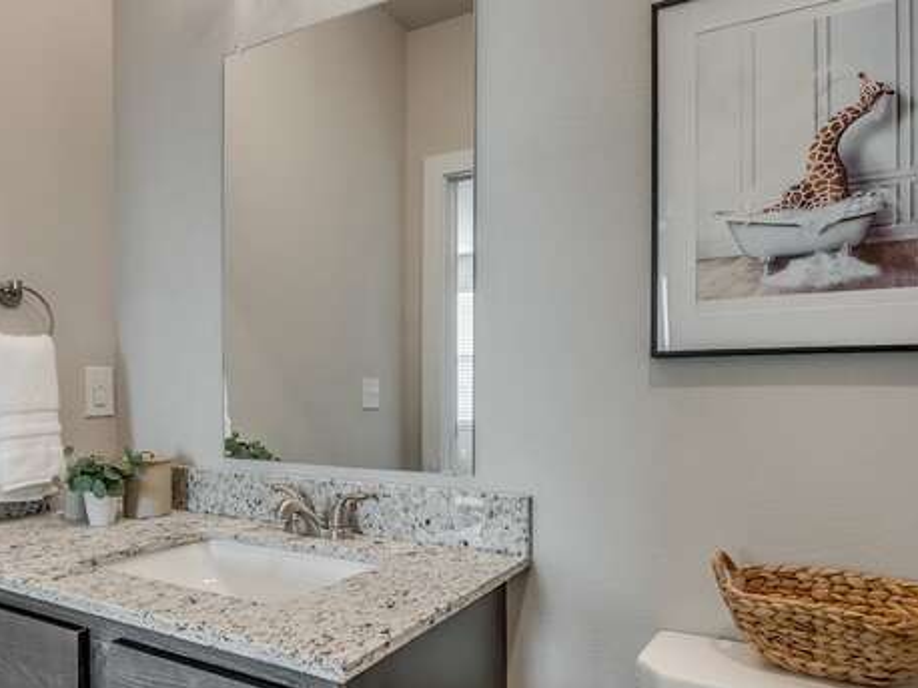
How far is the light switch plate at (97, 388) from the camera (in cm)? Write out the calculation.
Edges: (99, 365), (99, 417)
Real span ≈ 13.3 cm
Apparent span = 417 − 365 = 52 px
Focal length ≈ 690 px
Distance = focal length × real span ÷ apparent span = 690 × 13.3 ÷ 52 = 176.5 cm
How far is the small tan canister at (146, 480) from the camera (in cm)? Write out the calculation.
Edges: (149, 450), (149, 518)
Real span ≈ 15.6 cm
Apparent span = 518 − 450 = 68 px
Distance = focal length × real span ÷ apparent span = 690 × 15.6 ÷ 68 = 158.3 cm
